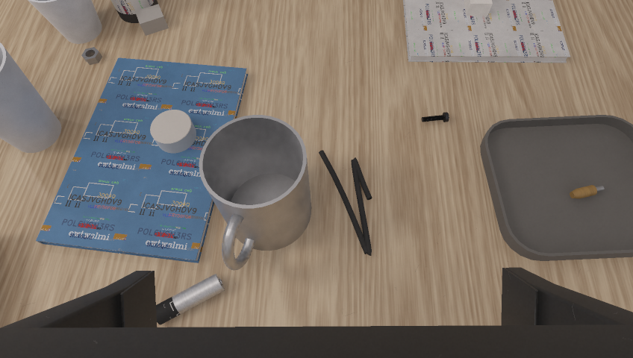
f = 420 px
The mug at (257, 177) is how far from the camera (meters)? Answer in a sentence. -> Along the camera's viewing axis, the mug at (257, 177) is 0.463 m out.
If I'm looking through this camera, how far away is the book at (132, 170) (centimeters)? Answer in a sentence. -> Along the camera's viewing axis, the book at (132, 170) is 46.3 cm out.
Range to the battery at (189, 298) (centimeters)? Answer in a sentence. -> The z-distance from the camera to the battery at (189, 298) is 39.1 cm.
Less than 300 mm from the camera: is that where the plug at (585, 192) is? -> No
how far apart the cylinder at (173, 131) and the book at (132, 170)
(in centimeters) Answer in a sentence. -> The book at (132, 170) lies at a distance from the cylinder at (173, 131) of about 6.3 cm.
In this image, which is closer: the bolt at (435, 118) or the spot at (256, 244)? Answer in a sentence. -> Comparing the bolt at (435, 118) with the spot at (256, 244), the nearer to the camera is the spot at (256, 244).
